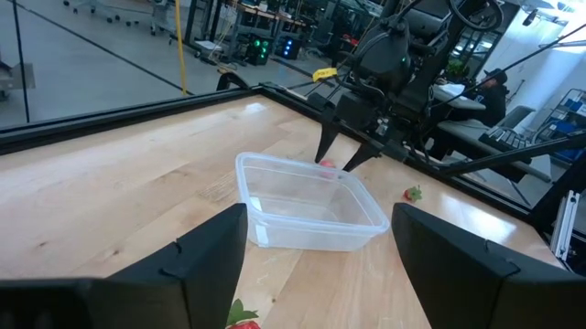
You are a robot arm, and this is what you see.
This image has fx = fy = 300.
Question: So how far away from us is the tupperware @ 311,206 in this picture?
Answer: 41 centimeters.

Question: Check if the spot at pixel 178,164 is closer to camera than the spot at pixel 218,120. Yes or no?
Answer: Yes.

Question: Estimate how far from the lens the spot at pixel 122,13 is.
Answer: 415 centimeters.

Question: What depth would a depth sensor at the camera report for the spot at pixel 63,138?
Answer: 34 centimeters.

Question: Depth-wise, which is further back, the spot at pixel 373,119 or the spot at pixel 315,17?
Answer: The spot at pixel 315,17.

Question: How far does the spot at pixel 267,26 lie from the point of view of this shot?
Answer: 394 centimeters.

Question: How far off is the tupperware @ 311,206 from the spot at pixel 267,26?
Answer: 405 centimeters.

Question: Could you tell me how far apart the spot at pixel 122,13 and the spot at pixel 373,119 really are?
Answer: 500 centimeters.

